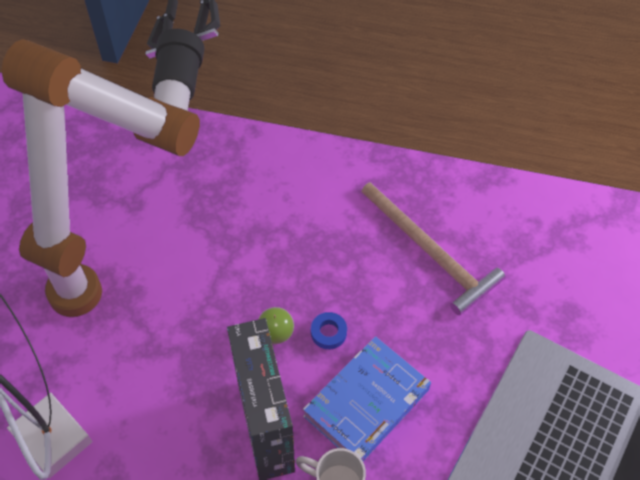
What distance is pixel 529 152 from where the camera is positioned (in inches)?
95.40

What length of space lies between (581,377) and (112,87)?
34.07 inches

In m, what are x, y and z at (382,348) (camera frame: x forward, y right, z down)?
(1.371, 0.102, 0.178)

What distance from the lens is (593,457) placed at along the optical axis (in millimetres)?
1297

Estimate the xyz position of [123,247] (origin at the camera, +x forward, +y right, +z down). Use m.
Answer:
(1.511, -0.355, 0.014)

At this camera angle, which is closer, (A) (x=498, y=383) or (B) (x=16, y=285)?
(A) (x=498, y=383)

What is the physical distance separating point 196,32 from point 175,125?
0.644 feet

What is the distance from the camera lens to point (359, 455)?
1275mm

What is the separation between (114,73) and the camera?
257.6cm

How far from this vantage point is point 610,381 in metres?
1.366

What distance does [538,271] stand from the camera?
1.491 metres

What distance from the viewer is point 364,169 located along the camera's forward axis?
63.36 inches

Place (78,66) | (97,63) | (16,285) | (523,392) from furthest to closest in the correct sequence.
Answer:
(97,63)
(16,285)
(523,392)
(78,66)

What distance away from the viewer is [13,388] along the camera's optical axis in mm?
1161

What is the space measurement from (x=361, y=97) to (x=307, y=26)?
1.131 feet

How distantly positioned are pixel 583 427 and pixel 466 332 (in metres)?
0.240

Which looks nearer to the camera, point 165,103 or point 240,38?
point 165,103

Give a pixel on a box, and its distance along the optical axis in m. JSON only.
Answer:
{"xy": [262, 399], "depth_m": 1.139}
